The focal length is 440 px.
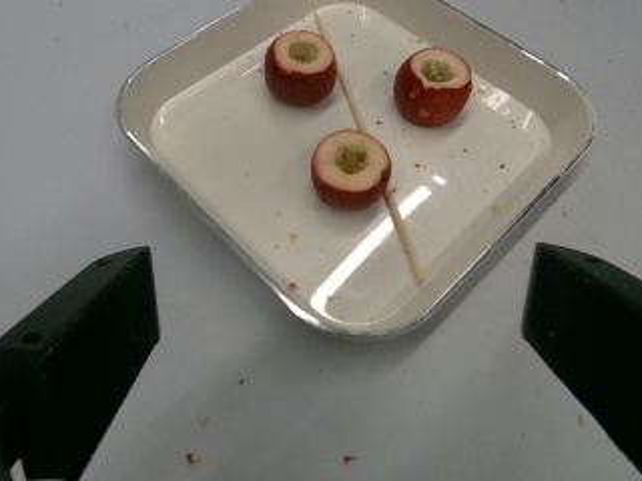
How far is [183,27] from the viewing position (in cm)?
21.5

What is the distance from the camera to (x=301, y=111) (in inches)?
7.44

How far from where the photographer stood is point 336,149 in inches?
6.23

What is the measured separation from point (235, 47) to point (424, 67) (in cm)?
8.6

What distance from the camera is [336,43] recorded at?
21.1cm

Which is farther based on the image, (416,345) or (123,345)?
(416,345)

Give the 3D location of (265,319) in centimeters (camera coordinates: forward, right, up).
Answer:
(14.9, -1.9, -2.7)

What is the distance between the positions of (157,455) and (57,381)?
8.2cm

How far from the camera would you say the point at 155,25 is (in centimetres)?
21.5

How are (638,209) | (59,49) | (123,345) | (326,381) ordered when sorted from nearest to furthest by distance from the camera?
(123,345), (326,381), (638,209), (59,49)

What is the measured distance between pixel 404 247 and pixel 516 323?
4.6cm

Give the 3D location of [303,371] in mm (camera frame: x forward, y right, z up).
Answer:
(142, -6, -43)

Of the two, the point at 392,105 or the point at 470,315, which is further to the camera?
the point at 392,105

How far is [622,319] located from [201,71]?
0.597 ft

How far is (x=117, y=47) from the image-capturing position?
207mm

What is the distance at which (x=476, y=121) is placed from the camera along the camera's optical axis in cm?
19.2

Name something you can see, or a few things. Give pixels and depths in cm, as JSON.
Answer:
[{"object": "thin wooden skewer", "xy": [402, 231], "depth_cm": 16.3}, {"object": "white square tray", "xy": [171, 129], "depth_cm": 18.2}]

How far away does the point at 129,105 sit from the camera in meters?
0.169
